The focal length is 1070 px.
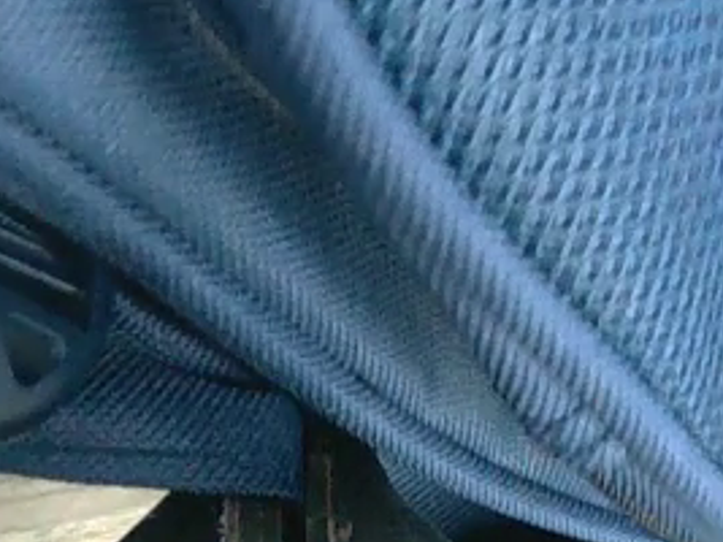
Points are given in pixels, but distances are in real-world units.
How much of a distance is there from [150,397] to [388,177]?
37 millimetres

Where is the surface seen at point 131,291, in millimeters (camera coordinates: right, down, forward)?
(-21, 2, 97)

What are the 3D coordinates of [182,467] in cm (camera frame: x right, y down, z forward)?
(-1.7, 1.9, 10.2)

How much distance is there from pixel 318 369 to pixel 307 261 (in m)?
0.012

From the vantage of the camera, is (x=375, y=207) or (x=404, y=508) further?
(x=404, y=508)

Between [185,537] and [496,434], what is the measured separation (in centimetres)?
3.1

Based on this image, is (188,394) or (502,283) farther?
(188,394)

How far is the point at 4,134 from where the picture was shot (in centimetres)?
7.9

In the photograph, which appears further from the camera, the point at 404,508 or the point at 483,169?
the point at 404,508

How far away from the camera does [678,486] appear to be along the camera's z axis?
9.5cm

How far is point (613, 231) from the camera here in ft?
0.286

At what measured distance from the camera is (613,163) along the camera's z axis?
0.282 feet

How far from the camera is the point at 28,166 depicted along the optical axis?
81mm

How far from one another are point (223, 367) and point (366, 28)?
4.1 cm

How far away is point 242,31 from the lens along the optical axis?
0.075 meters

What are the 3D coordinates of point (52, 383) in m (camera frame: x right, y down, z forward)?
(-0.027, 0.010, 0.093)

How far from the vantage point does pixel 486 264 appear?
0.081 m

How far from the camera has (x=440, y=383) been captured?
9.8cm

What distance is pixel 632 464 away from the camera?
9.4 centimetres
